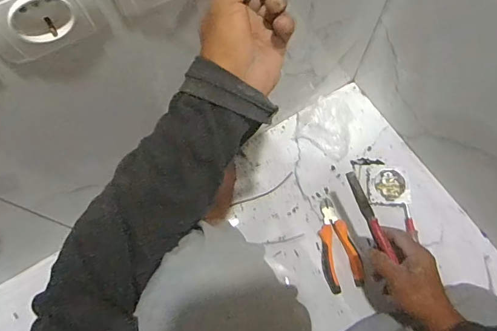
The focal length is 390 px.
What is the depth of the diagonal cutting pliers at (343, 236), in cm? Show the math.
Edges: (326, 197), (356, 286)
True size across the line of sight ≈ 16.2 cm
Size in the image = √((356 - 326)² + (286 - 197)²) = 94 px
Depth = focal length × true size / size in the image = 390 × 16.2 / 94 = 67.2 cm
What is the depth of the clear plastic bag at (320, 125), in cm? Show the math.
Edges: (333, 96), (334, 162)
True size across the line of sight ≈ 12.6 cm
Size in the image = √((334 - 333)² + (162 - 96)²) = 66 px
Depth = focal length × true size / size in the image = 390 × 12.6 / 66 = 74.5 cm
